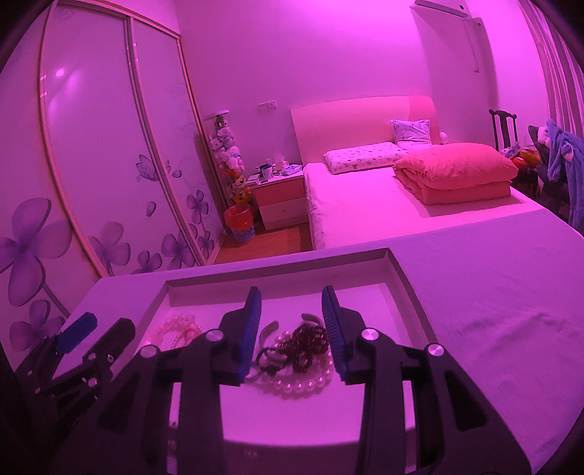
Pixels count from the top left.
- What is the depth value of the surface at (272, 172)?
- The surface at (272, 172) sits about 191 cm away.
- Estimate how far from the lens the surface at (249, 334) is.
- It's 8 cm away.
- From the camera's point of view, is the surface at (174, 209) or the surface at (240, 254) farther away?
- the surface at (240, 254)
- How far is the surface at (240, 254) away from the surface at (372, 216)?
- It comes to 116 cm.
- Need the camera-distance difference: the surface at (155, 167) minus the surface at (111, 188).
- The surface at (155, 167) sits 38 cm further back.
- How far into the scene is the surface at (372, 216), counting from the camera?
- About 98 cm.
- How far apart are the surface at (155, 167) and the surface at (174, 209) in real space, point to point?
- Approximately 33 cm.
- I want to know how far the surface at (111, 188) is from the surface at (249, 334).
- Estimated: 120 cm.
